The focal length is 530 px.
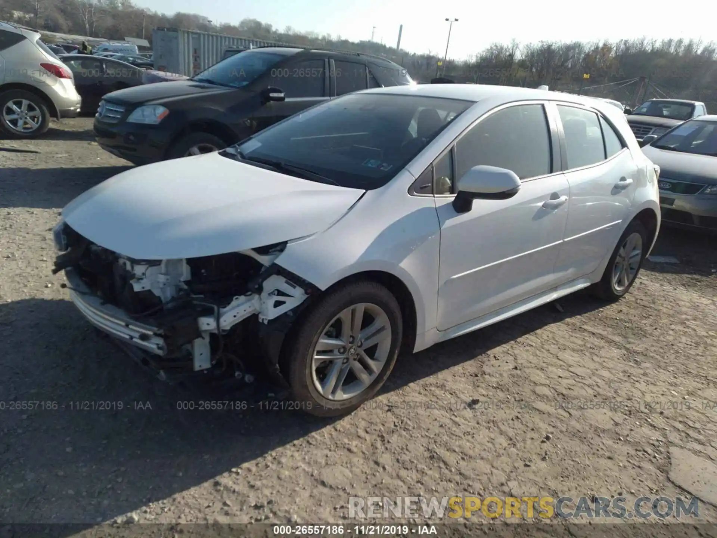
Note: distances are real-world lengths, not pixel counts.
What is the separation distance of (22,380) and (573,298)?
4388 mm

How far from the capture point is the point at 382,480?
8.38 feet

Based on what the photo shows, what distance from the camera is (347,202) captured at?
281 centimetres

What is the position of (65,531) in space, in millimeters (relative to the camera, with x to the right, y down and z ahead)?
(-1159, 1037, 2115)

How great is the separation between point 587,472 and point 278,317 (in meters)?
1.77

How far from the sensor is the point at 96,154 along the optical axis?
905 cm

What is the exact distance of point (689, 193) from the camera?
7008 mm

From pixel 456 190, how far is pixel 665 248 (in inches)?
209

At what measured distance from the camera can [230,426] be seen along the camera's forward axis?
9.22ft

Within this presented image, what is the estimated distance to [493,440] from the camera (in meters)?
2.92

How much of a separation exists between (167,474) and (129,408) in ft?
1.87

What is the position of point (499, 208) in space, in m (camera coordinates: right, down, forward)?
(0.88, -0.37, 3.32)

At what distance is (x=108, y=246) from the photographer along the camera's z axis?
2564mm

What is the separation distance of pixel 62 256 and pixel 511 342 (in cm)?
305

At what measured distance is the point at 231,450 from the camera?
2646 mm

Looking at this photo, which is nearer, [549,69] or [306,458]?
[306,458]

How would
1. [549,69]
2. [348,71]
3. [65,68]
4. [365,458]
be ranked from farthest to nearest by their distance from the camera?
[549,69], [65,68], [348,71], [365,458]

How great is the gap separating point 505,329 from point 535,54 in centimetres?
4583

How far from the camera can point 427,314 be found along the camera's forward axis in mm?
3105

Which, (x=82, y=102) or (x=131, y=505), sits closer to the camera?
(x=131, y=505)

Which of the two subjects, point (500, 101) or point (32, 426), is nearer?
point (32, 426)

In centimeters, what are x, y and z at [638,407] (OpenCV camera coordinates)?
(177, 87, 338)

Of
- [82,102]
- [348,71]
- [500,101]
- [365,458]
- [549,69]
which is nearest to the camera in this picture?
[365,458]
